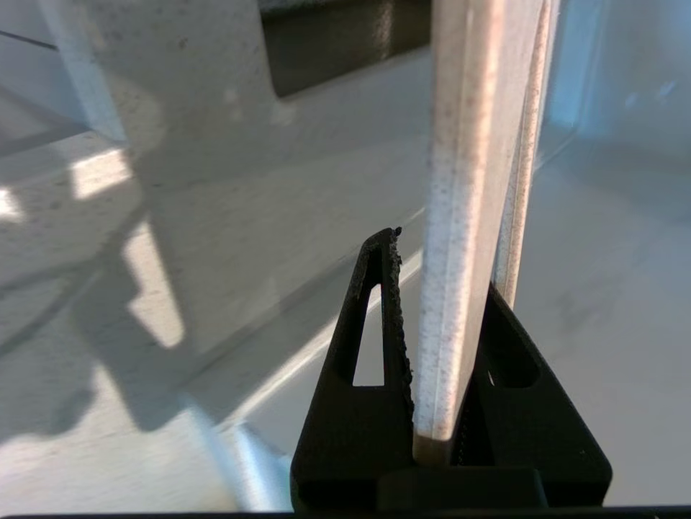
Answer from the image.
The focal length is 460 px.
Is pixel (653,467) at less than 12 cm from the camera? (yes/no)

No

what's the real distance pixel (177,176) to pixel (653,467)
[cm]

33.9 cm

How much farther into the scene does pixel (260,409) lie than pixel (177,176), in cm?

7.5 cm

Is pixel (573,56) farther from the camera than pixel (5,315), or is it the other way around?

Pixel (573,56)

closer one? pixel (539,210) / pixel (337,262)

Pixel (337,262)

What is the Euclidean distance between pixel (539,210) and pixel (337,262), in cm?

26.0 cm

